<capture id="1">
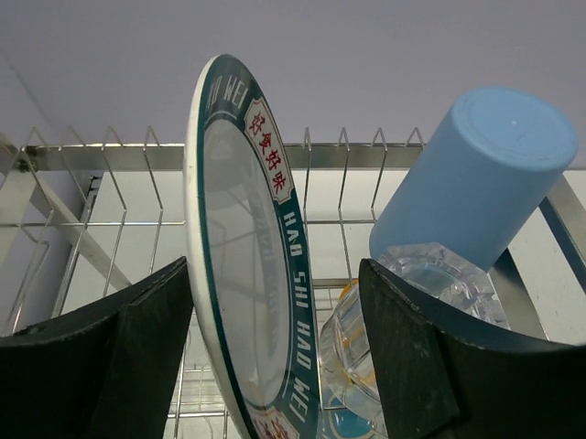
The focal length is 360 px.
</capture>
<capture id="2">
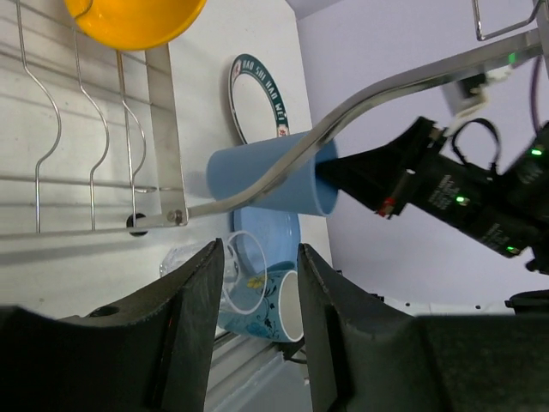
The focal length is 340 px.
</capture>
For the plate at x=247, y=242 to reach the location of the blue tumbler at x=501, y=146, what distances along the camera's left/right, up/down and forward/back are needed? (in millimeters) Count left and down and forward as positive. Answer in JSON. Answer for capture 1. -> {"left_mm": -121, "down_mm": -46, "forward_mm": -28}
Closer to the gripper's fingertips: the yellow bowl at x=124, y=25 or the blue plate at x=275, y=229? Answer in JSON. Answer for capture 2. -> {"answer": "yellow bowl"}
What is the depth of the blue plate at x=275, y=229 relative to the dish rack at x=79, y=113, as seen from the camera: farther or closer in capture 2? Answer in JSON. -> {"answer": "farther"}
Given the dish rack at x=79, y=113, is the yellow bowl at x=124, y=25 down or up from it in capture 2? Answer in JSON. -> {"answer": "up"}
